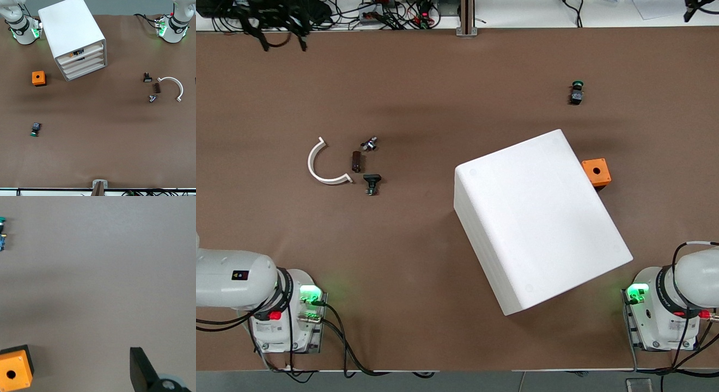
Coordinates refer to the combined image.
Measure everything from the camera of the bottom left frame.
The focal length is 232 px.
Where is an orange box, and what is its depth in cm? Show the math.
Position in the image: (13, 368)
Edge pixels: (8, 352), (17, 390)
Size in pixels = sqrt((17 - 8)^2 + (390 - 352)^2) = 39 px
Real size: about 8.9 cm
Distance from the camera = focal length * real size / size in pixels = 232 * 8.9 / 39 = 52.9 cm
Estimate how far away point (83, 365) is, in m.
0.599
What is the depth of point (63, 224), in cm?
55.1
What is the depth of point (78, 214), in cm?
54.8
